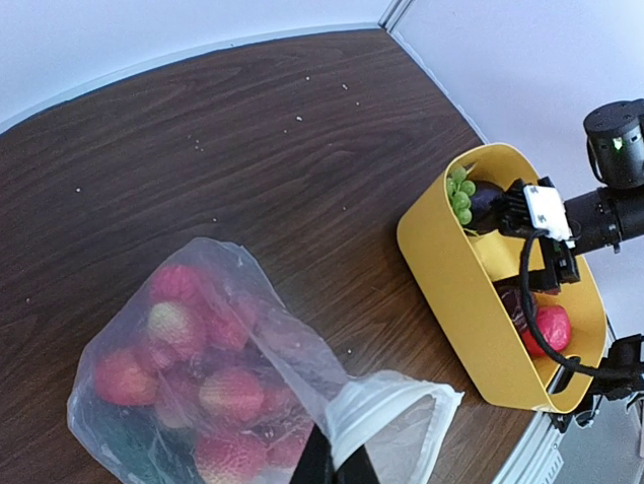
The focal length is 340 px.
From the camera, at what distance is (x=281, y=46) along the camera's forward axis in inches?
18.45

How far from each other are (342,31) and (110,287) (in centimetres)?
55.3

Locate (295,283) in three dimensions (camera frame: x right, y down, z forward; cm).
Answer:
(-2.7, 4.2, 34.2)

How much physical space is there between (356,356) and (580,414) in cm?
46.0

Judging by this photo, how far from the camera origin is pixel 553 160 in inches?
20.42

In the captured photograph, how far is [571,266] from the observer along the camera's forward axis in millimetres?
261

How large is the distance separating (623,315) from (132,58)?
997mm

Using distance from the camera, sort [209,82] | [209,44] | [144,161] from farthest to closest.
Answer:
[209,44] → [209,82] → [144,161]

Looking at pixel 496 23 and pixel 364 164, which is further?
pixel 496 23

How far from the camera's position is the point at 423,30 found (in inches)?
23.26

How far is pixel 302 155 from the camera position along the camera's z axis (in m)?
0.40

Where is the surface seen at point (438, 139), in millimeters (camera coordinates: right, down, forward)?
(188, -167, 516)

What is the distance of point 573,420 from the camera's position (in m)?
0.42

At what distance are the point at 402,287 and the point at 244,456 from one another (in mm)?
254

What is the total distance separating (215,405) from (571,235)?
1.103 ft

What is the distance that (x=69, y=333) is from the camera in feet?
0.80

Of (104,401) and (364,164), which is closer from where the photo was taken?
(104,401)

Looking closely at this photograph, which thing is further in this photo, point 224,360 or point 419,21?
point 419,21

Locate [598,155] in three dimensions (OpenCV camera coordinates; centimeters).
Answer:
(23.3, -7.6, 21.7)

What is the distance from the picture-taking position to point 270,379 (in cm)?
24.0

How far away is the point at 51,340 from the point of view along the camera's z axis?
234 mm

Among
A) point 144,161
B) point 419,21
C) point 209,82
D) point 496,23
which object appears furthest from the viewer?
point 419,21

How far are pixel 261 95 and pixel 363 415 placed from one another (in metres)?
0.42
